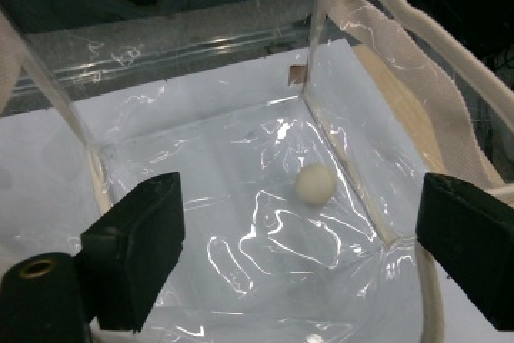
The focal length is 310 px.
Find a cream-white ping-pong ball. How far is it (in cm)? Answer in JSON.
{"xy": [316, 176], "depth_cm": 33.0}
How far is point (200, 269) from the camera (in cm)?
27.9
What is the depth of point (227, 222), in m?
0.300
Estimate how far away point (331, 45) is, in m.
0.417
